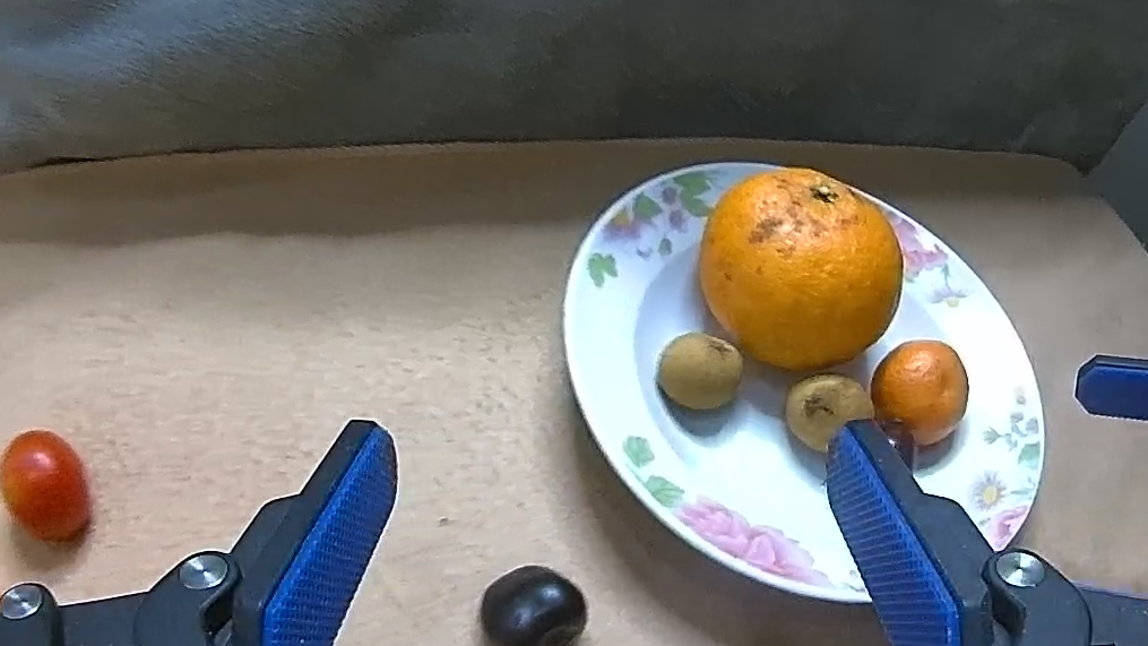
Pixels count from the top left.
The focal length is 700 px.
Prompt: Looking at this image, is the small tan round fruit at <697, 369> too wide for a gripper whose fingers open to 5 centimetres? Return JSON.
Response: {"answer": false}

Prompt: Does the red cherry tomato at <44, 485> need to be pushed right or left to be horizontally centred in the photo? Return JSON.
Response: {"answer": "right"}

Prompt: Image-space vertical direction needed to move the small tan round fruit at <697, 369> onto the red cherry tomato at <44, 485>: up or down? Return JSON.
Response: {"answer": "down"}

